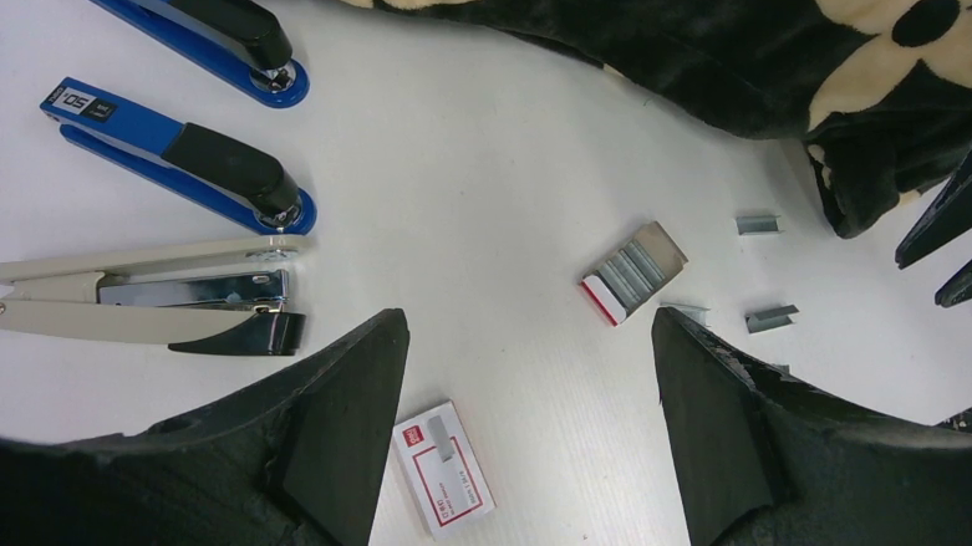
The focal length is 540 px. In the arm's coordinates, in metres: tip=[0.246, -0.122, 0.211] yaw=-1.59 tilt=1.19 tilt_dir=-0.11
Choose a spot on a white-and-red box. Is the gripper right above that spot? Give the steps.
White-and-red box: pixel (444, 476)
Spot straight below the gripper: (466, 371)
Error right in the picture ≈ -0.012 m
Error up in the picture ≈ -0.061 m
Picture right, in the arm's axes = (cos(yaw), sin(yaw)) = (cos(-1.59), sin(-1.59)) = (-0.019, -1.000)
Picture up, in the arm's axes = (-sin(yaw), cos(yaw)) = (1.000, -0.019)
Move = error right × picture right + error up × picture up = -0.012 × (-0.019, -1.000) + (-0.061) × (1.000, -0.019) = (-0.061, 0.013) m
New position = tip + move = (0.246, -0.122) + (-0.061, 0.013) = (0.185, -0.109) m
Length of the move = √((-0.061)² + 0.013²) = 0.062 m
Lined up (within 0.02 m)? 0.062 ≥ 0.02, so no
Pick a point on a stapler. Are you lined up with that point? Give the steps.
Stapler: pixel (199, 18)
Spot straight below the gripper: (466, 371)
Error right in the picture ≈ -0.163 m
Error up in the picture ≈ 0.192 m
Picture right, in the arm's axes = (cos(yaw), sin(yaw)) = (cos(-1.59), sin(-1.59)) = (-0.019, -1.000)
Picture up, in the arm's axes = (-sin(yaw), cos(yaw)) = (1.000, -0.019)
Move = error right × picture right + error up × picture up = -0.163 × (-0.019, -1.000) + 0.192 × (1.000, -0.019) = (0.195, 0.159) m
New position = tip + move = (0.246, -0.122) + (0.195, 0.159) = (0.441, 0.037) m
Length of the move = √(0.195² + 0.159²) = 0.252 m
Lined up (within 0.02 m)? 0.252 ≥ 0.02, so no
